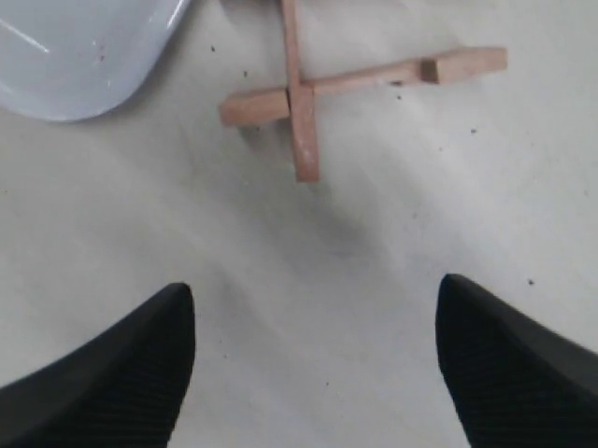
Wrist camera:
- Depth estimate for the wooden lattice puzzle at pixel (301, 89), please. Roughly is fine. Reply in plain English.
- The wooden lattice puzzle at pixel (301, 89) sits 0.12 metres from the camera.
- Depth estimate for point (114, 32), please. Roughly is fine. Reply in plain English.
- Point (114, 32) sits 0.13 metres from the camera.
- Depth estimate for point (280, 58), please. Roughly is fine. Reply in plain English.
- Point (280, 58) sits 0.14 metres from the camera.
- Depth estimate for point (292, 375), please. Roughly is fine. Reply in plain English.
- Point (292, 375) sits 0.17 metres from the camera.
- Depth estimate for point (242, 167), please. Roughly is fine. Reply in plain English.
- Point (242, 167) sits 0.15 metres from the camera.
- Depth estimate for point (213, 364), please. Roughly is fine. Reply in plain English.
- Point (213, 364) sits 0.17 metres from the camera.
